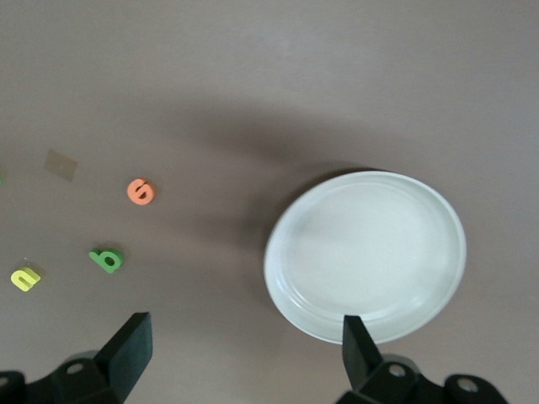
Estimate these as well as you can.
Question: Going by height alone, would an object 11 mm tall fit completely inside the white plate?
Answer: yes

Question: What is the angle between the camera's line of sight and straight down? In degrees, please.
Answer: about 19 deg

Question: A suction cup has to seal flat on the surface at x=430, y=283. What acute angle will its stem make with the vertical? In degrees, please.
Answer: about 25 deg

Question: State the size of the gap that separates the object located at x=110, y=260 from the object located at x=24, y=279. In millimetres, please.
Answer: about 71 mm

